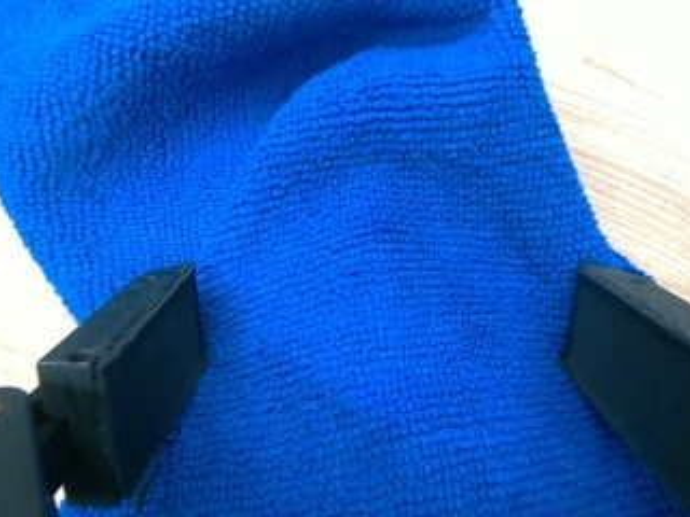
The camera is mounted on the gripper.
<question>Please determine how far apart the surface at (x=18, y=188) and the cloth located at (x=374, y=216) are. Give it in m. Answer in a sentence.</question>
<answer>As the crow flies, the surface at (x=18, y=188) to the cloth located at (x=374, y=216) is 0.067 m.</answer>
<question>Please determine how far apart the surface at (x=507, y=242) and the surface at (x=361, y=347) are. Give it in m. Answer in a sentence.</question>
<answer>As the crow flies, the surface at (x=507, y=242) to the surface at (x=361, y=347) is 0.035 m.</answer>
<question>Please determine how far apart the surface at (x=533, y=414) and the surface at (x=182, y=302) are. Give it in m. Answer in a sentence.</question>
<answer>As the crow flies, the surface at (x=533, y=414) to the surface at (x=182, y=302) is 0.066 m.</answer>
